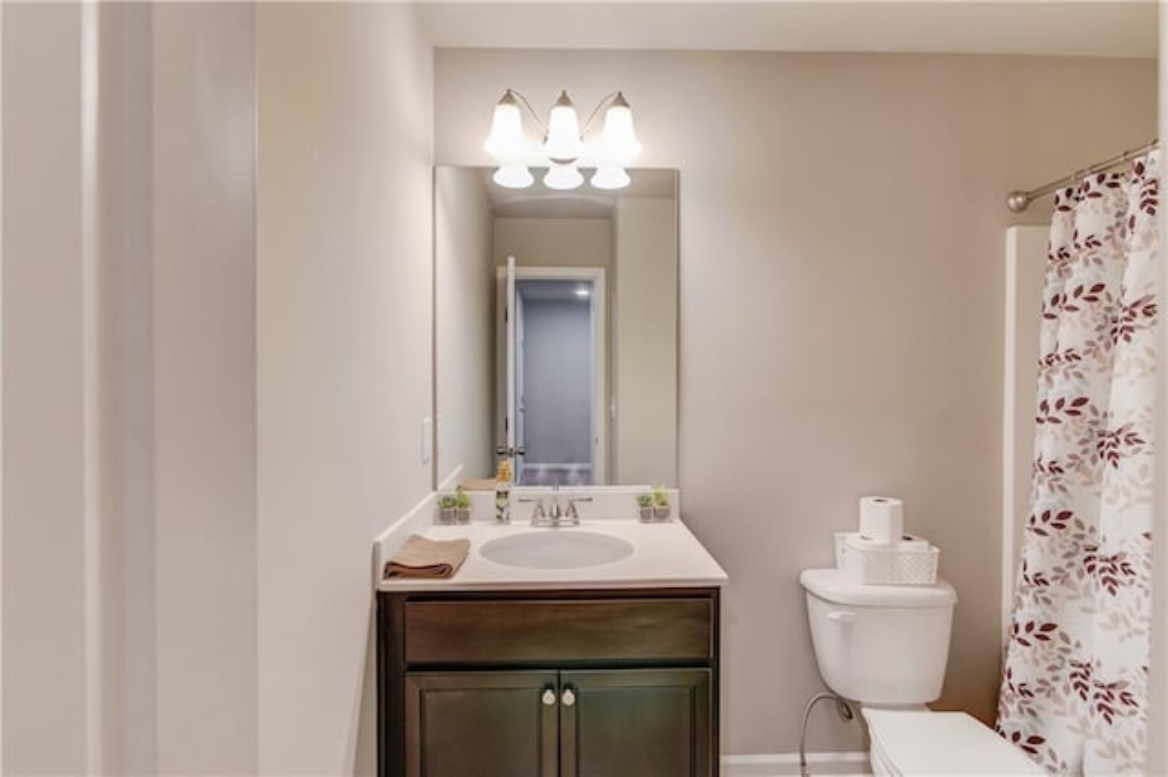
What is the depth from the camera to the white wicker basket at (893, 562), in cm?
181.8
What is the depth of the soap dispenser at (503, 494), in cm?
194.8
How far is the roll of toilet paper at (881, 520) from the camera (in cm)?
186.2
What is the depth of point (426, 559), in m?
1.496
